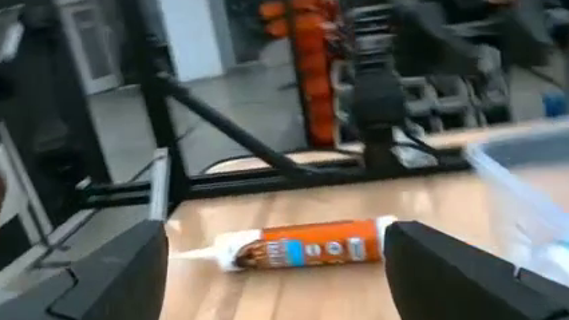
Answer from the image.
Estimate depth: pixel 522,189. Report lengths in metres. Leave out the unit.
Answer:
0.327
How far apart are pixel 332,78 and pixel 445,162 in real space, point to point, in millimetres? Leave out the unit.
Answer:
1891
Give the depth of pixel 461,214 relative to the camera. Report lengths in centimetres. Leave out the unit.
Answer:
59.0
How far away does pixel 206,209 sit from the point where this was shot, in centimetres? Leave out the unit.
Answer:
74.6
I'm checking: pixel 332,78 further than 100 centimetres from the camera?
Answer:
yes
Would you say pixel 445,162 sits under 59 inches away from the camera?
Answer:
yes
